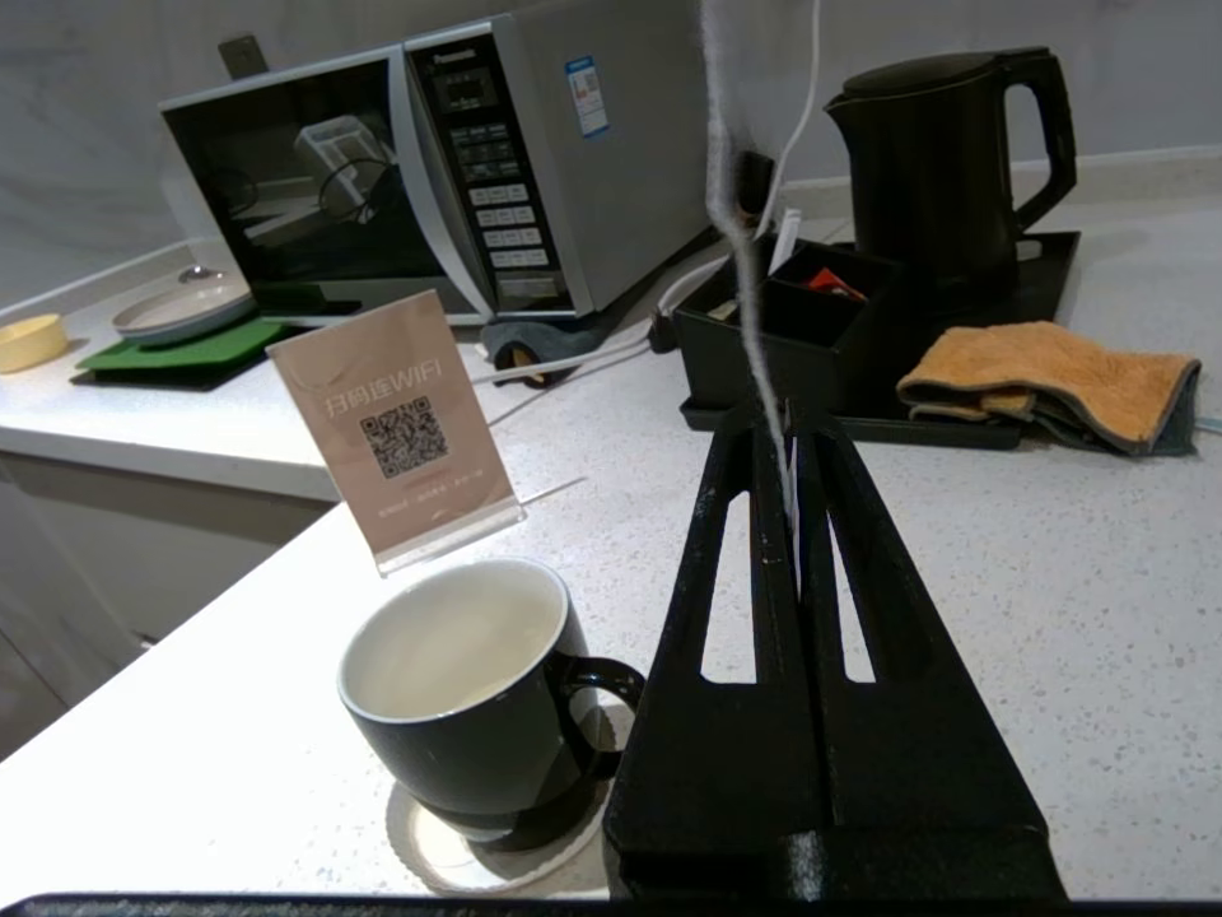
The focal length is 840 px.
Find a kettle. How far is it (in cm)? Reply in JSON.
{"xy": [918, 112], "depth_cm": 61.3}
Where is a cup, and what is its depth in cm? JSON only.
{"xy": [466, 670], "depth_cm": 33.6}
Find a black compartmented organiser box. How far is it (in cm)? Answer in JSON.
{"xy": [844, 345], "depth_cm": 54.0}
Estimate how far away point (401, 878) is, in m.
0.352
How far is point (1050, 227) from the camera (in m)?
0.807
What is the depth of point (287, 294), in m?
0.961
